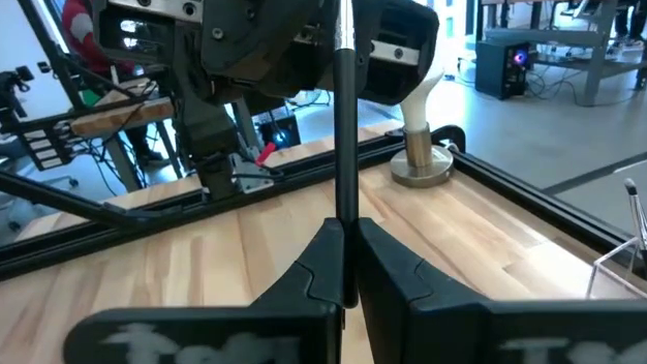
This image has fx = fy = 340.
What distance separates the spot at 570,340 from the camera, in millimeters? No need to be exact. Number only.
36
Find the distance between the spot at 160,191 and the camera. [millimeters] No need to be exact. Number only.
633
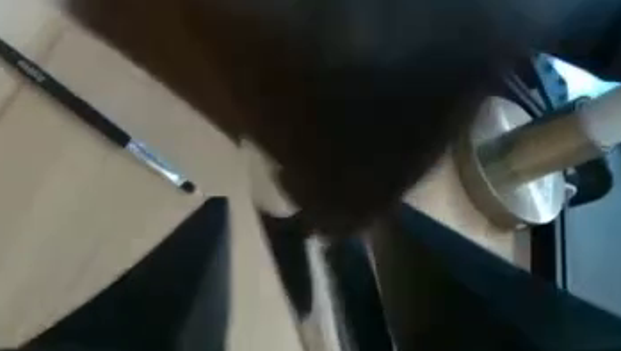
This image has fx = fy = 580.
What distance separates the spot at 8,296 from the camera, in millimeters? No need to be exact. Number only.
196
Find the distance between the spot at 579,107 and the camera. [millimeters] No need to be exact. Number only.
382
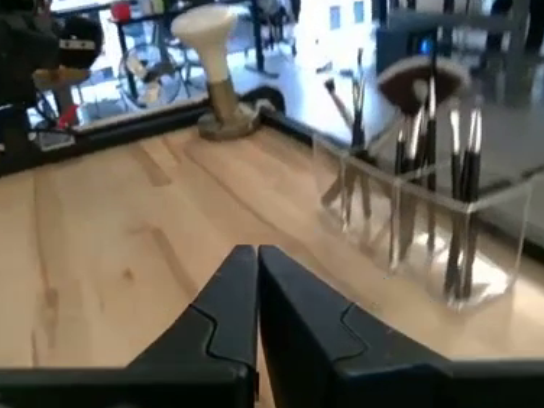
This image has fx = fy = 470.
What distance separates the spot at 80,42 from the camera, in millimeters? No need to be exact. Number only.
558
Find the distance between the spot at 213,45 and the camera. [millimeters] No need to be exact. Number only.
637
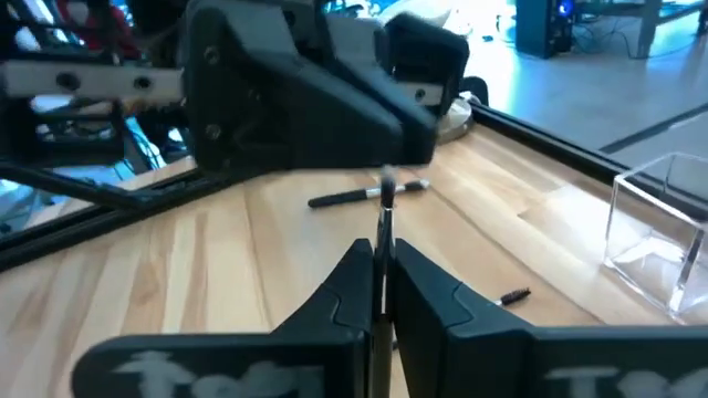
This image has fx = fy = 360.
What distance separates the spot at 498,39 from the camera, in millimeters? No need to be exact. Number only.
3544
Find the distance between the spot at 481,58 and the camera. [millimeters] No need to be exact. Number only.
3337
